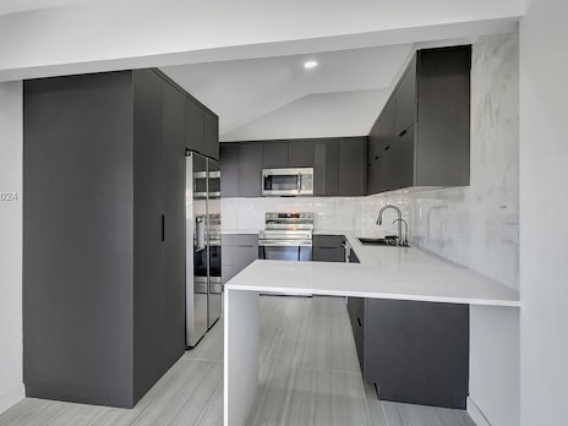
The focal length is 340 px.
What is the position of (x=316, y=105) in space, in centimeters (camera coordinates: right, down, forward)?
(44, -155, 482)

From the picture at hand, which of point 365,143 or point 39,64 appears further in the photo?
point 365,143

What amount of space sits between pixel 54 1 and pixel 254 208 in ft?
12.9

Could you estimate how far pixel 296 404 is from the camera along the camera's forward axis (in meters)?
2.22

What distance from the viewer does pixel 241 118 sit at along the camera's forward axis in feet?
14.0

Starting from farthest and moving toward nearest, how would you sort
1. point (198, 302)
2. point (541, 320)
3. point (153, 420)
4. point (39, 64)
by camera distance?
point (198, 302)
point (153, 420)
point (39, 64)
point (541, 320)

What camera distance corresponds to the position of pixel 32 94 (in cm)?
203

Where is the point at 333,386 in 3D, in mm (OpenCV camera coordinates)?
(331, 1205, 2463)

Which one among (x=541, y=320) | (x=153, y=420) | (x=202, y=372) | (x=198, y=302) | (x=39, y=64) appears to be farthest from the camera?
(x=198, y=302)

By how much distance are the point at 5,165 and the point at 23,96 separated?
488mm

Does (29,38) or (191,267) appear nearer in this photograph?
(29,38)

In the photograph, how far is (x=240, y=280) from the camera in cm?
175

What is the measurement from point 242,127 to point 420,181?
138 inches

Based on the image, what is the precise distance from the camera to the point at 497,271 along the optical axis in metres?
1.82

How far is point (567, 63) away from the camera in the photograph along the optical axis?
1091 millimetres

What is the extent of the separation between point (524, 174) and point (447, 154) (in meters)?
0.77

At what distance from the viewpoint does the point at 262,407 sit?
2168mm

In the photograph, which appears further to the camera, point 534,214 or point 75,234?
point 75,234

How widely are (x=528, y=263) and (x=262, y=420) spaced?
5.28ft

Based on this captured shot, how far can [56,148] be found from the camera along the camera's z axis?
6.67 ft

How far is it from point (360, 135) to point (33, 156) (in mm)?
4079

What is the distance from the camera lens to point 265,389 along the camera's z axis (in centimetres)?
237

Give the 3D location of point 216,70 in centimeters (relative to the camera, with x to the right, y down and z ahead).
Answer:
(-57, -119, 270)
